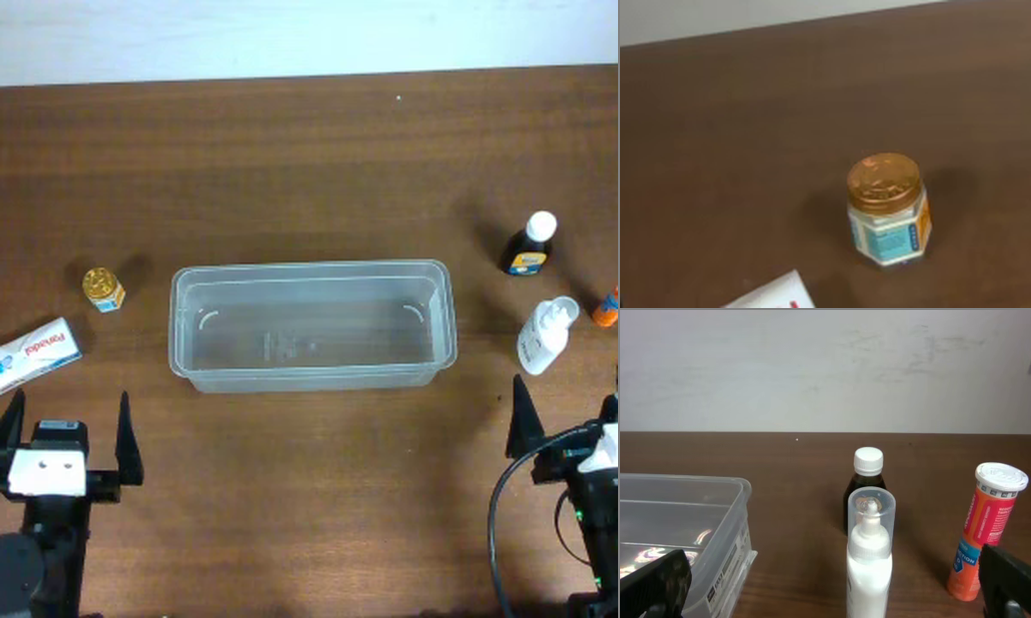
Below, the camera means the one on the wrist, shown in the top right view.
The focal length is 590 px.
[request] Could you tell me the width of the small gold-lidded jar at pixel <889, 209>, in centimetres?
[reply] approximately 4.4 centimetres
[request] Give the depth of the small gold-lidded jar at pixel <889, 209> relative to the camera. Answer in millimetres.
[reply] approximately 305 millimetres
